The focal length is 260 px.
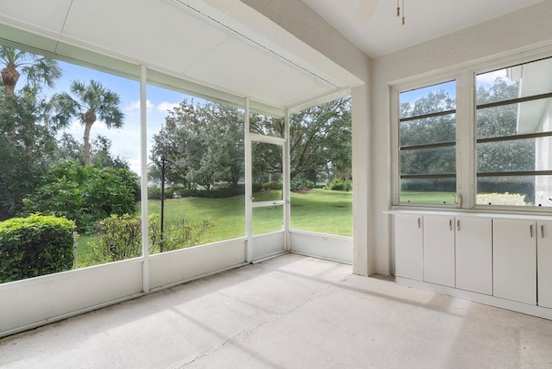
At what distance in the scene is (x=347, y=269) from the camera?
13.2 ft

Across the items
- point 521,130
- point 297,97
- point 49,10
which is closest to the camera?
point 49,10

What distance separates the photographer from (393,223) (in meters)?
3.74

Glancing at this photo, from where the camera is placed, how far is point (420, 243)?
3221 millimetres

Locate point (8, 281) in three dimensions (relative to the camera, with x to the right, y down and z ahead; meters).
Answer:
(-2.40, 0.87, 2.33)

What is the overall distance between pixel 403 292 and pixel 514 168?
1.86m

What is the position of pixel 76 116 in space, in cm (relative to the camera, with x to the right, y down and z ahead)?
(-210, -71, 275)

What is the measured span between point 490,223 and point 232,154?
349cm

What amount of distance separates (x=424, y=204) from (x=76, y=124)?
4.29 m

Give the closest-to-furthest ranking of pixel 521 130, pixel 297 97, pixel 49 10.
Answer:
pixel 49 10 → pixel 521 130 → pixel 297 97

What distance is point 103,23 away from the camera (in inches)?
99.8

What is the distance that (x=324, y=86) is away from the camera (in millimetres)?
4297

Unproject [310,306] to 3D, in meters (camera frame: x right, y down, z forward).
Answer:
(0.36, 1.31, 2.79)

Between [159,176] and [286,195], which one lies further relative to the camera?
[286,195]

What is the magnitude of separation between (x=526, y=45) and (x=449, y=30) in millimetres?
771

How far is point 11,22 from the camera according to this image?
7.68 feet

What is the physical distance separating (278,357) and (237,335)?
0.46m

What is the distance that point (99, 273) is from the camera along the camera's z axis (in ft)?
9.26

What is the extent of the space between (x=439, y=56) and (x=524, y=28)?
0.76m

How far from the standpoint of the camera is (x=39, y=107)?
254cm

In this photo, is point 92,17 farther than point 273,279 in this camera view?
No

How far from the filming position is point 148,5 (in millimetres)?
2454
